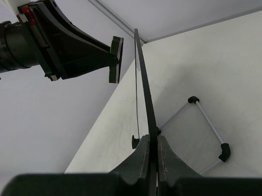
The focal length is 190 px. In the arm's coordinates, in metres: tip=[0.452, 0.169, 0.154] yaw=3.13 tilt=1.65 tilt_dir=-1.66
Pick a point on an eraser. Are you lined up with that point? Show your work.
Eraser: pixel (115, 59)
Where the gripper would land, going straight down: (245, 194)
Gap right in the image ≈ -0.056 m
Gap up in the image ≈ 0.178 m
Image right, in the arm's axes = (cos(yaw), sin(yaw)) = (cos(3.13), sin(3.13)) = (-1.000, 0.012)
Image up, in the arm's axes = (-sin(yaw), cos(yaw)) = (-0.012, -1.000)
Move = gap right × image right + gap up × image up = -0.056 × (-1.000, 0.012) + 0.178 × (-0.012, -1.000) = (0.054, -0.179) m
New position = tip + move = (0.452, 0.169) + (0.054, -0.179) = (0.506, -0.010) m
Distance to move = √(0.054² + (-0.179)²) = 0.187 m
Lined up (within 0.02 m)? 0.187 ≥ 0.02, so no
